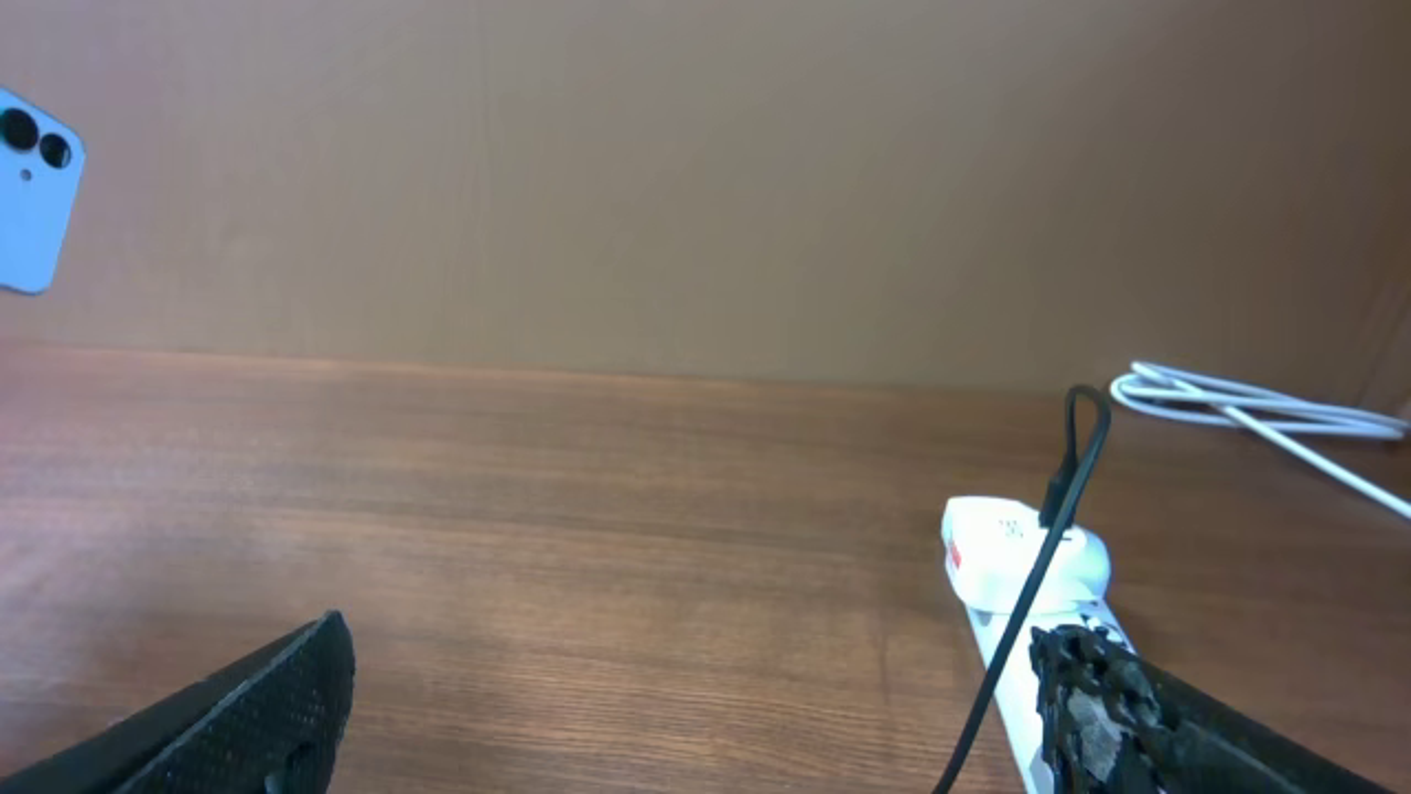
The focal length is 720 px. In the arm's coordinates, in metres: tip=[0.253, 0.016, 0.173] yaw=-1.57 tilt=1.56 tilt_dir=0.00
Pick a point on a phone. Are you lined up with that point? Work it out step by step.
Phone: pixel (40, 146)
Going straight down, the gripper lands: below the picture
Gap right in the picture ≈ -0.253 m
Gap up in the picture ≈ 0.211 m
Picture right, in the arm's axes = (cos(yaw), sin(yaw)) = (cos(-1.57), sin(-1.57)) = (0.001, -1.000)
Picture up, in the arm's axes = (-sin(yaw), cos(yaw)) = (1.000, 0.001)
Move = gap right · picture right + gap up · picture up = -0.253 · (0.001, -1.000) + 0.211 · (1.000, 0.001) = (0.211, 0.253) m
Goal = tip + move = (0.253, 0.016) + (0.211, 0.253) = (0.464, 0.269) m
Distance to move = √(0.211² + 0.253²) = 0.329 m
Lined up (within 0.02 m)? 0.329 ≥ 0.02, so no
